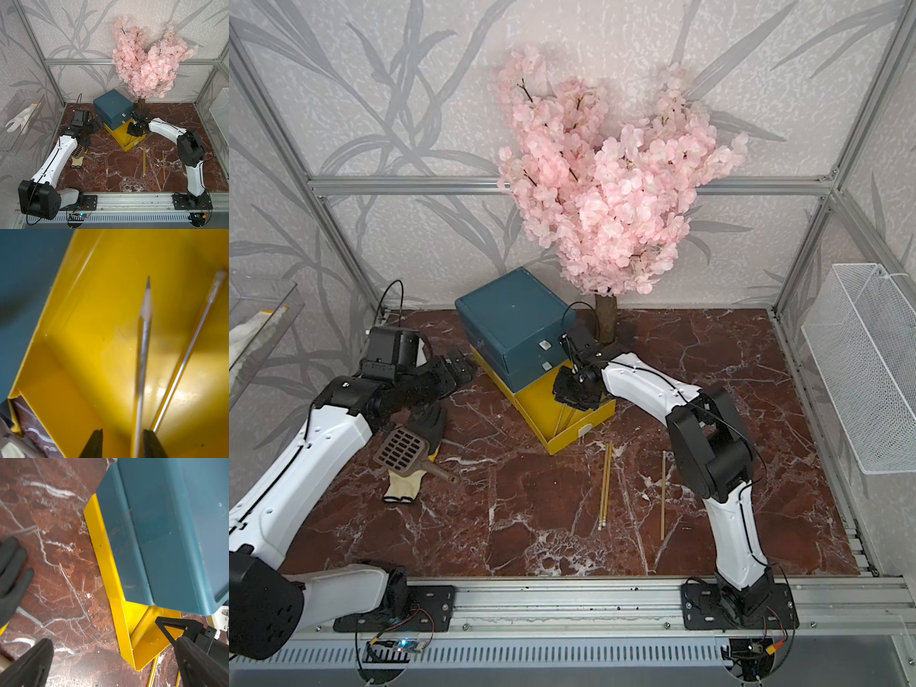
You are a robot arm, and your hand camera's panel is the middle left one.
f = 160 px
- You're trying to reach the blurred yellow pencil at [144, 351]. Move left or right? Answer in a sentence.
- The blurred yellow pencil at [144, 351] is positioned to the gripper's right.
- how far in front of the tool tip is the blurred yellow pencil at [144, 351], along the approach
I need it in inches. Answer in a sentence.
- Counting only the direction the gripper points, the blurred yellow pencil at [144, 351] is ahead of the jaw tips by 2.5in.
